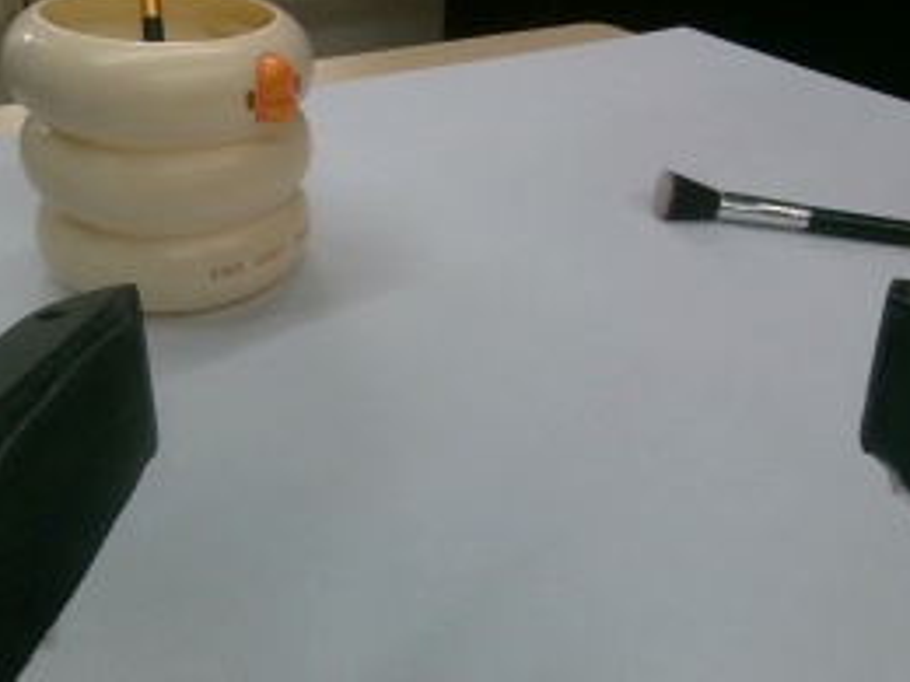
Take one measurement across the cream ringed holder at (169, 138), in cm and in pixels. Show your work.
Real size ≈ 9.7 cm
Edge pixels: (19, 148), (309, 148)
Size in the image = 309 - 19 = 290 px
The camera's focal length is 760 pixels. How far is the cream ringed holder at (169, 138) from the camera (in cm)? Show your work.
Distance = focal length * real size / size in the image = 760 * 9.7 / 290 = 25.4 cm
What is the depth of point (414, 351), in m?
0.275
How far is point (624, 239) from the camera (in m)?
0.360
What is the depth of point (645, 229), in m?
0.371
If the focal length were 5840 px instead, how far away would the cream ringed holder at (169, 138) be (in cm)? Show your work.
Distance = focal length * real size / size in the image = 5840 * 9.7 / 290 = 195.3 cm
